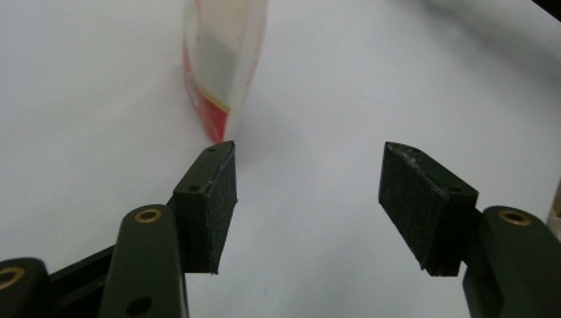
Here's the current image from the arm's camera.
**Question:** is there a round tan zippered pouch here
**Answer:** no

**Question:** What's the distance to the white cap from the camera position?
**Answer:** I don't see any white cap in this image.

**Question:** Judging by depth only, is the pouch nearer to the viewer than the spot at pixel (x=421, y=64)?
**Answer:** yes

